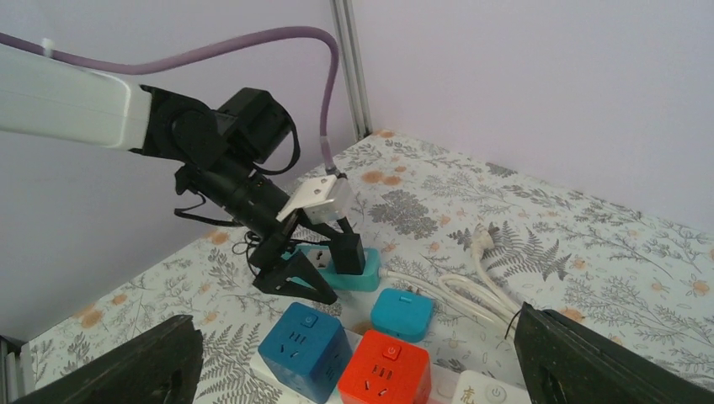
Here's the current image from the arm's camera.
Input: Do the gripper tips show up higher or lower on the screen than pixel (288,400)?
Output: Higher.
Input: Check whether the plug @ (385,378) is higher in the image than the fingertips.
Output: No.
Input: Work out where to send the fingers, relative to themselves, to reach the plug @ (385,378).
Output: Right: 0.016 metres / down: 0.174 metres / forward: 0.127 metres.
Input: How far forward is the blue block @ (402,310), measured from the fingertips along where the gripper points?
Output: Around 0.253 metres.
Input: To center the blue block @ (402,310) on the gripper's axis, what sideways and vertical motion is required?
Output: Right: 0.042 metres / down: 0.216 metres.
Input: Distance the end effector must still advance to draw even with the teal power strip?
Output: Around 0.297 metres.
